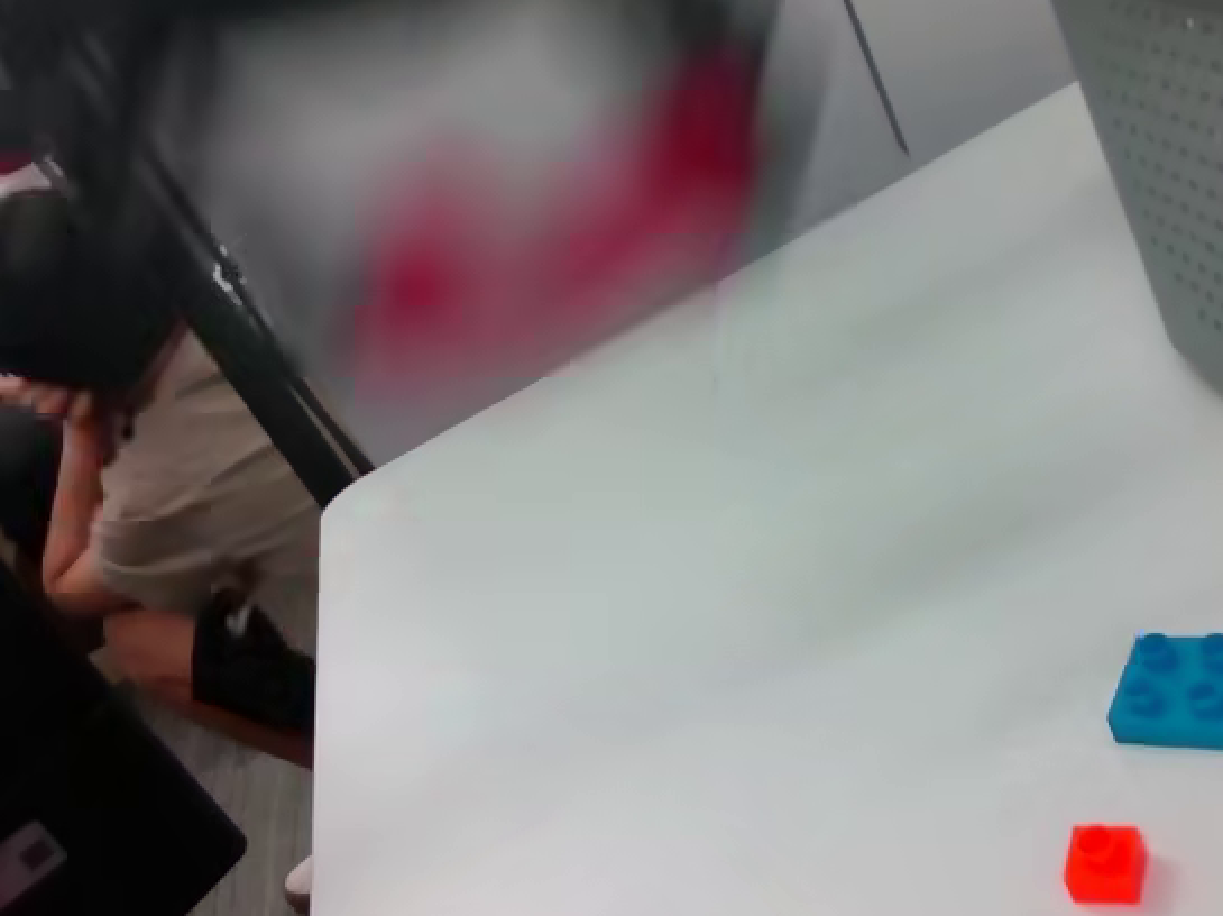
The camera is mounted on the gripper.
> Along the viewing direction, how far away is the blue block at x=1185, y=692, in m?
The camera sees the blue block at x=1185, y=692 at a depth of 0.346 metres.
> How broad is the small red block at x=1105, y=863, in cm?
The real-world width of the small red block at x=1105, y=863 is close to 1.9 centimetres.
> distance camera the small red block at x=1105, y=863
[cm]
The estimated depth of the small red block at x=1105, y=863 from the camera is 31.7 centimetres.
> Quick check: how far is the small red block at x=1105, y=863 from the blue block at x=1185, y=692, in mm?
distance from the small red block at x=1105, y=863 to the blue block at x=1185, y=692 is roughly 53 millimetres
